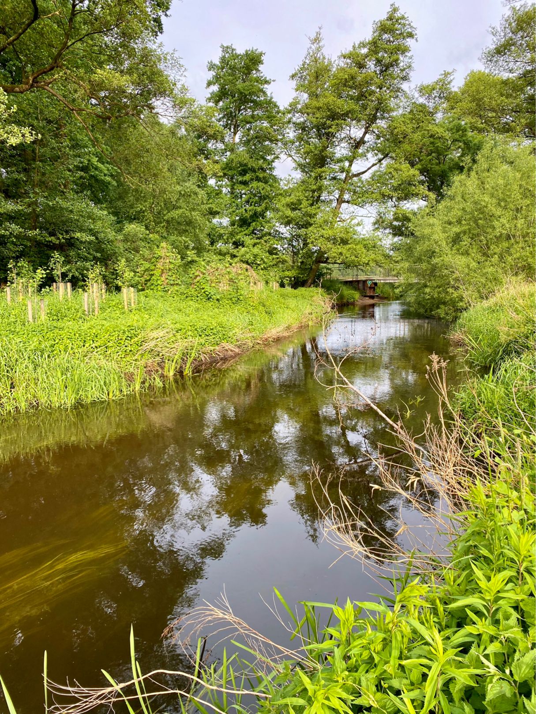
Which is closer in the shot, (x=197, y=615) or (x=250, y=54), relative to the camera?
(x=197, y=615)

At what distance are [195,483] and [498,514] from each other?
11.4ft

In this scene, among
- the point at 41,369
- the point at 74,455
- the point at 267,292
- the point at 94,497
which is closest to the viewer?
the point at 94,497

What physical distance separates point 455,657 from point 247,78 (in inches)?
1190

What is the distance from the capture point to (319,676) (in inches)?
54.0

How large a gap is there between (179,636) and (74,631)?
0.69 meters

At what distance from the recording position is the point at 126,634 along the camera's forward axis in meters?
2.54

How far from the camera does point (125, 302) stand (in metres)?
9.13

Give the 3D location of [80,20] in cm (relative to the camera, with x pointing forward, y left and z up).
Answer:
(1205, 582, 1045)

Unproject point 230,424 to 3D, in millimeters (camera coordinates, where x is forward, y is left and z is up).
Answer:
(6270, 606, -1095)

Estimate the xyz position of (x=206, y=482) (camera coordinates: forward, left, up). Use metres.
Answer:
(4.53, 0.72, -1.47)

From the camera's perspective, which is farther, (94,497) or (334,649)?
(94,497)

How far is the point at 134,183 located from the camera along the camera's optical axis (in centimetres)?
1480

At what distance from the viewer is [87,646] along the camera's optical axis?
244 cm

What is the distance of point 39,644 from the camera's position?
2.45m

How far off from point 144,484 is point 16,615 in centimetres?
184

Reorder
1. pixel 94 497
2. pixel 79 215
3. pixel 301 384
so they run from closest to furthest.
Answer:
1. pixel 94 497
2. pixel 301 384
3. pixel 79 215

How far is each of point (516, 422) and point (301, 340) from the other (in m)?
10.2

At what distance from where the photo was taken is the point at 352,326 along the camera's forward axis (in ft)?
54.2

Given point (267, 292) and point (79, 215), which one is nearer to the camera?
point (79, 215)

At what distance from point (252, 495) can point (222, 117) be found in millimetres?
27389

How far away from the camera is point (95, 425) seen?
241 inches

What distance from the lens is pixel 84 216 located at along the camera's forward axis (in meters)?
13.6
